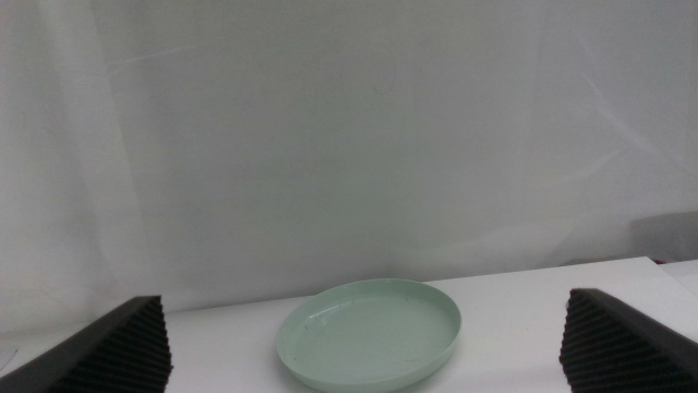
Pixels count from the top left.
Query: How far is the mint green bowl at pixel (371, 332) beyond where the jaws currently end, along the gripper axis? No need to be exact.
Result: about 33 cm
